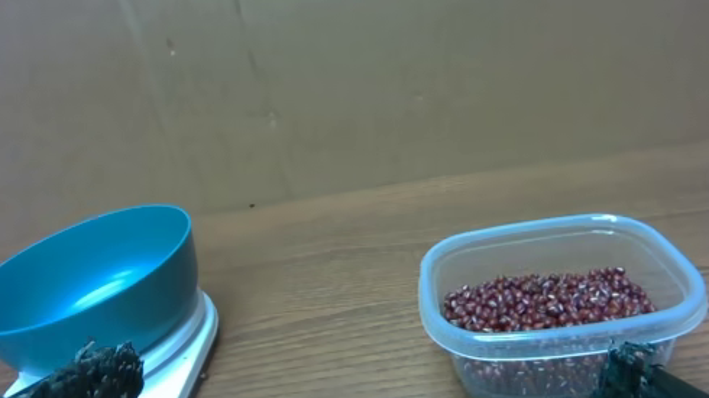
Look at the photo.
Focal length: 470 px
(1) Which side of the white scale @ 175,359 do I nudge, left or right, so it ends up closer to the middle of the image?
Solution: Left
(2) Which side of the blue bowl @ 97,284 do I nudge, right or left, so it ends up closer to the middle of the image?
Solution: Left
